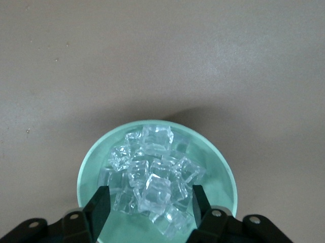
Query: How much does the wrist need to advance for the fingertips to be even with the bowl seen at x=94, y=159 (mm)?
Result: 13 mm
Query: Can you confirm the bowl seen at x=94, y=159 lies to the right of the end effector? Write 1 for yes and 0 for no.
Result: 0
